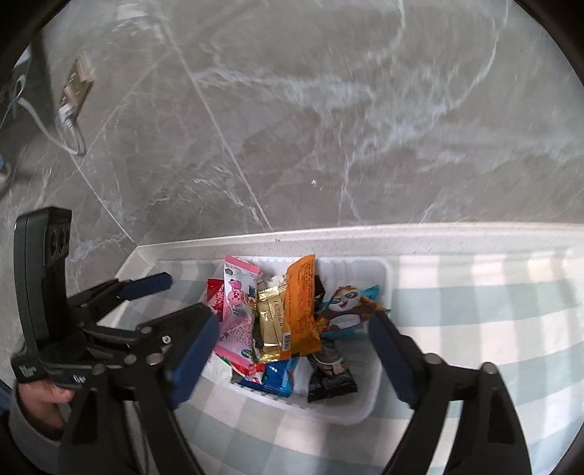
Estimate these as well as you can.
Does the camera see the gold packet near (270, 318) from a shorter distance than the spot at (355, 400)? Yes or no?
no

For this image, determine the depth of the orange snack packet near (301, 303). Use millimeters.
roughly 217 millimeters

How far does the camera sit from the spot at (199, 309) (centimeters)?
roughly 12.9 centimeters

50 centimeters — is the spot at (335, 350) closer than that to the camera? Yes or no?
yes

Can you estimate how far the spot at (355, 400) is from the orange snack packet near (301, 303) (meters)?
roughly 0.112 meters

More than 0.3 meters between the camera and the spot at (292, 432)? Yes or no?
no

